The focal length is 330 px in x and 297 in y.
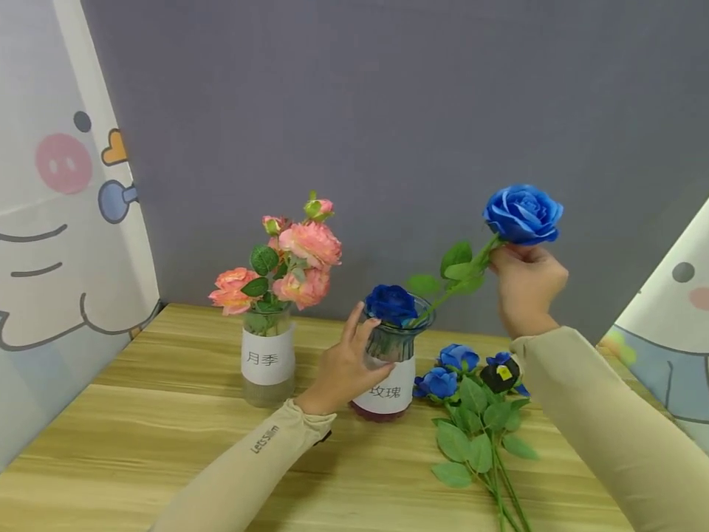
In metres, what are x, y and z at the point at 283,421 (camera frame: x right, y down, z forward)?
(-0.078, 0.191, 0.370)

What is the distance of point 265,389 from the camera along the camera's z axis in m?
0.522

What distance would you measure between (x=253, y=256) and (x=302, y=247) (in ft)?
0.230

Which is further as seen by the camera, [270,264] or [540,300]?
[270,264]

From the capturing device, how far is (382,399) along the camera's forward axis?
0.484 meters

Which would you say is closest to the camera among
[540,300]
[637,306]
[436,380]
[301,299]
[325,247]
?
[540,300]

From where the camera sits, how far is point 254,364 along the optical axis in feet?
1.583

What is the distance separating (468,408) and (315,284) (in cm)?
34.2

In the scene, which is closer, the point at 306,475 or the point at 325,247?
the point at 325,247

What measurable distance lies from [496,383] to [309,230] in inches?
10.63

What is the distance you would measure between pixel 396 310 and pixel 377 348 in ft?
0.275

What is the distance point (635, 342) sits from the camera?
680 millimetres

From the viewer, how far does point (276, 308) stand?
0.428 metres

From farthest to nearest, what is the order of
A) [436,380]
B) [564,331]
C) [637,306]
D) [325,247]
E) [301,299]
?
[637,306]
[436,380]
[301,299]
[325,247]
[564,331]

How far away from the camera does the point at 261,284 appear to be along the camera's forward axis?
42.1 centimetres

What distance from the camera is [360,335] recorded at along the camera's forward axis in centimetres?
41.8

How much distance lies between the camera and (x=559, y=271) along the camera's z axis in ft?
1.093

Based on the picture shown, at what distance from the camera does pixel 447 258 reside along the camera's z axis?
41.8cm

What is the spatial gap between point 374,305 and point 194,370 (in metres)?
0.360

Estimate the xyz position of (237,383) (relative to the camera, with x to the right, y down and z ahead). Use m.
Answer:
(-0.195, 0.216, 0.557)

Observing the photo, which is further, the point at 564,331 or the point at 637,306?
the point at 637,306

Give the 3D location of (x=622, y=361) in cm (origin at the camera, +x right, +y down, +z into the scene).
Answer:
(57.3, 22.5, 70.7)

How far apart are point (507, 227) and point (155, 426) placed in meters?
0.549
